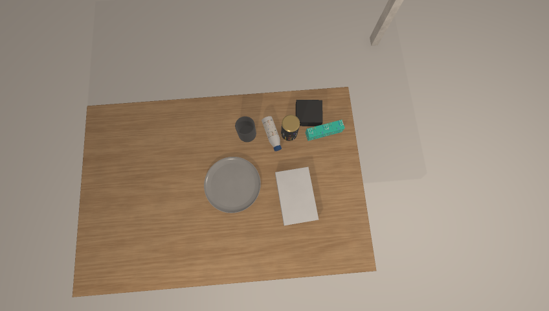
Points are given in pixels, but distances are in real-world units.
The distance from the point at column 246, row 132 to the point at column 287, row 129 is 20.0 cm.
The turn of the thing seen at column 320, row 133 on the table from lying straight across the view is 15°.
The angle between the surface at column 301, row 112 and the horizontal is 0°.
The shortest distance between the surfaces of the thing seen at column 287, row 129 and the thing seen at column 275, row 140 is 1.2 cm.
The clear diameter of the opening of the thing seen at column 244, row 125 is 6.6 cm.
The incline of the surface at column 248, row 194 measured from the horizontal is 1°.
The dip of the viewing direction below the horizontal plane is 76°.
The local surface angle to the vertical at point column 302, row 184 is 90°.
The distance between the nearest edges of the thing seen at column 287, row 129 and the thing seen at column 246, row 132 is 9.9 cm.
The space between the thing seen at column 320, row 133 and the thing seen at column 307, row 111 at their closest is 0.9 cm.
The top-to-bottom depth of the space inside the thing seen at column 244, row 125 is 9.0 cm.
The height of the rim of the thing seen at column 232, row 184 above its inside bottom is 1.3 cm.
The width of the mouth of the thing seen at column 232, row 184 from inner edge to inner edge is 21.1 cm.
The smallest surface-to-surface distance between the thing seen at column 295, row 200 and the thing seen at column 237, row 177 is 6.0 cm.
